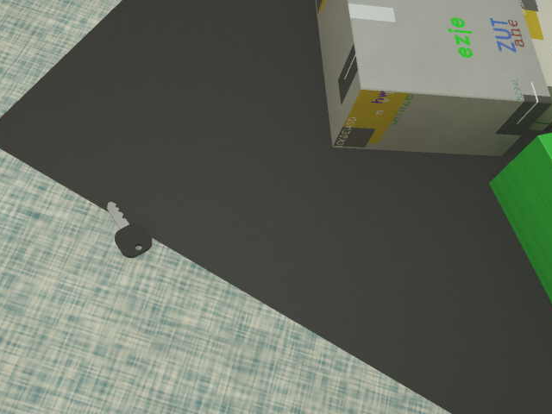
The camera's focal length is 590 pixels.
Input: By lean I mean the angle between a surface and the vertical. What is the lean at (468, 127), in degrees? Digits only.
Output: 0
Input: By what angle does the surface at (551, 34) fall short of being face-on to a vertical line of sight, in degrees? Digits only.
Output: 0
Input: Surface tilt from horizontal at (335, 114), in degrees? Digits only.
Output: 90
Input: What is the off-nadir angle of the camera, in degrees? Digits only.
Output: 29
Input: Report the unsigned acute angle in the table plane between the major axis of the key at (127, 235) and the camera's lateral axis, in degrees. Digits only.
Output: 54
